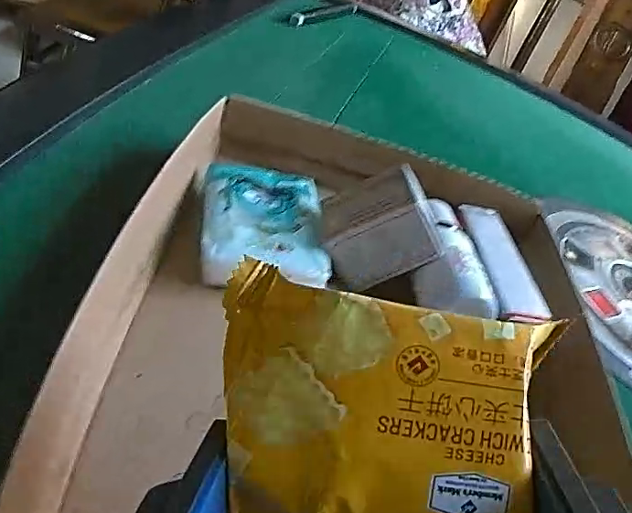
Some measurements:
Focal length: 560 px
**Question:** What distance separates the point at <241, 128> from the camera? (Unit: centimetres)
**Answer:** 32.0 cm

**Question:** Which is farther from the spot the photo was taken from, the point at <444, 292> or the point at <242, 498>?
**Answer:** The point at <444, 292>

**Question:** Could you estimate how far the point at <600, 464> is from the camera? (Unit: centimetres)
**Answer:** 19.1 cm

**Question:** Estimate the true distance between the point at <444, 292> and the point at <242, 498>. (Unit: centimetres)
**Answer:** 16.4 cm

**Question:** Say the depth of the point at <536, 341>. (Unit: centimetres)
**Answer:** 10.6 cm

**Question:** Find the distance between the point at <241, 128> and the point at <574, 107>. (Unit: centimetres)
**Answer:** 55.2 cm

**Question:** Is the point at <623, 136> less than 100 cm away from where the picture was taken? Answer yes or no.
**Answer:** Yes

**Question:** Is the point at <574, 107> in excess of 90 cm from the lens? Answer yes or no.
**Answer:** No

